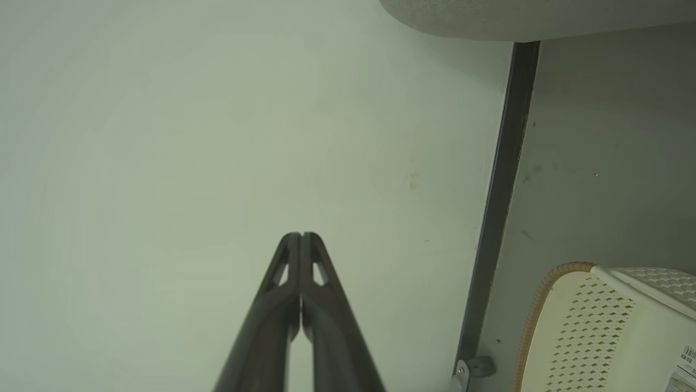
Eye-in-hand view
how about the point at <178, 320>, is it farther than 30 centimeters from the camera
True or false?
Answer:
True
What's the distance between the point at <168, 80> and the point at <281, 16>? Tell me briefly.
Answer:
Measured point to point, the point at <168, 80> and the point at <281, 16> are 19.8 centimeters apart.
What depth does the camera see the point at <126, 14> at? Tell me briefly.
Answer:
The depth of the point at <126, 14> is 46.5 centimeters.
